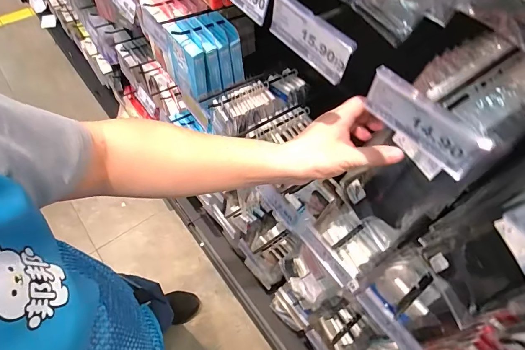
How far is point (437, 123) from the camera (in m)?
0.276
